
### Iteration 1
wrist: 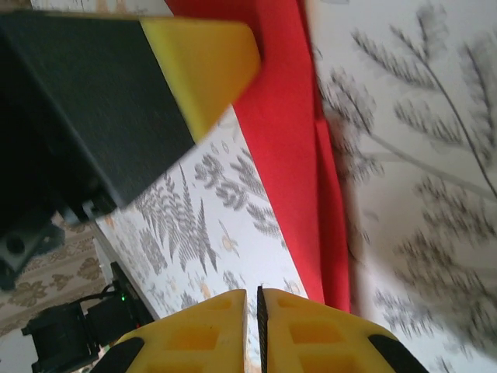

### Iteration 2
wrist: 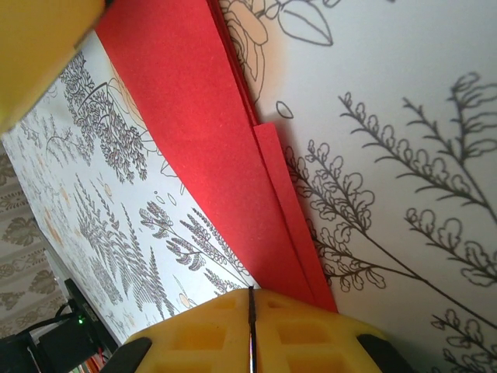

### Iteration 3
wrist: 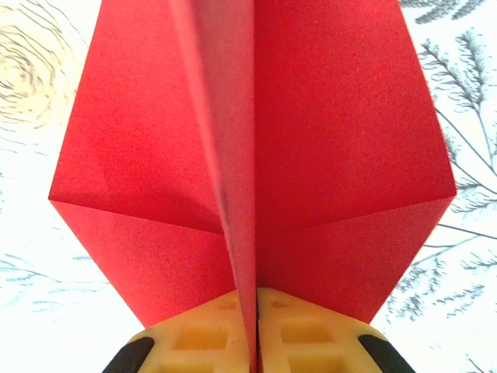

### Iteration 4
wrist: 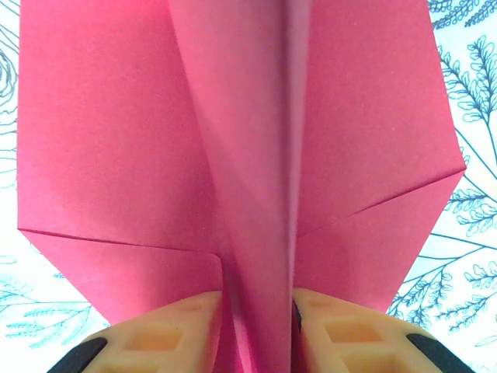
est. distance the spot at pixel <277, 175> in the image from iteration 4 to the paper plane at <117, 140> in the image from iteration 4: 4.2 cm.
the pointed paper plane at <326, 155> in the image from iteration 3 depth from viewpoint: 8.4 cm.
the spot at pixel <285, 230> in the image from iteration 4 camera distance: 8.2 cm.
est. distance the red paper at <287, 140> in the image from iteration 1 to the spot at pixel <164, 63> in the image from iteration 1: 4.8 cm.
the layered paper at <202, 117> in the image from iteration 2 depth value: 7.8 cm.
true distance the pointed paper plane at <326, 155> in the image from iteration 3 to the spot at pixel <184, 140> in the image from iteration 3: 3.9 cm.
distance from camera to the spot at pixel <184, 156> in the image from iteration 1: 9.3 cm.
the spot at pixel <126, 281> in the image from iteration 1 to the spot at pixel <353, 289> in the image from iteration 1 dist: 46.8 cm.
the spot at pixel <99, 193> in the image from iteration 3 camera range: 8.6 cm.
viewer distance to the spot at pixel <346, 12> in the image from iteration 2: 4.6 cm.
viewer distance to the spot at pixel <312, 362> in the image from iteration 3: 5.8 cm.
